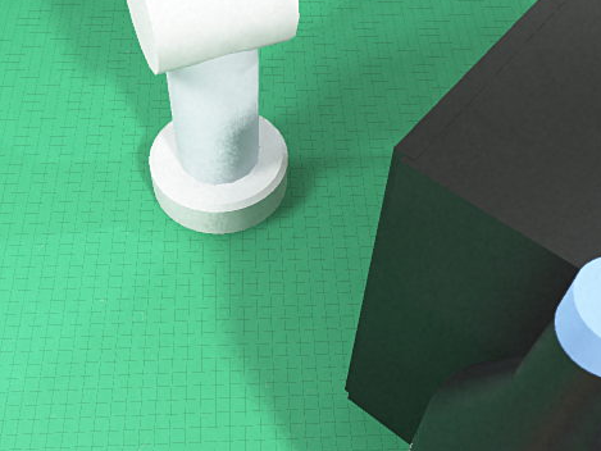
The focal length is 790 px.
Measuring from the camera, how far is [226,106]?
50.6cm

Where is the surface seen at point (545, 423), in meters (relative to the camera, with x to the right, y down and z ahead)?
(0.078, 0.063, 0.254)

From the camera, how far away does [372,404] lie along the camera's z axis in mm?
497

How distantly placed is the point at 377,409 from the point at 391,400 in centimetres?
2.5

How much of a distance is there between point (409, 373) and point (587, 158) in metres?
0.167

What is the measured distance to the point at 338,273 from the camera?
0.572m

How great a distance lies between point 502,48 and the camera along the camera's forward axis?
0.359 m

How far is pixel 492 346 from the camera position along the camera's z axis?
1.197 ft

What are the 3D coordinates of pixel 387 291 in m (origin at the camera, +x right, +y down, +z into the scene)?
(0.043, 0.033, 0.394)

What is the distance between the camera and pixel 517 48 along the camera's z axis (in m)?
0.359

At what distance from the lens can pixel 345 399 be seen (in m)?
0.517

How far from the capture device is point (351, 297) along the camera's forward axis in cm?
56.0
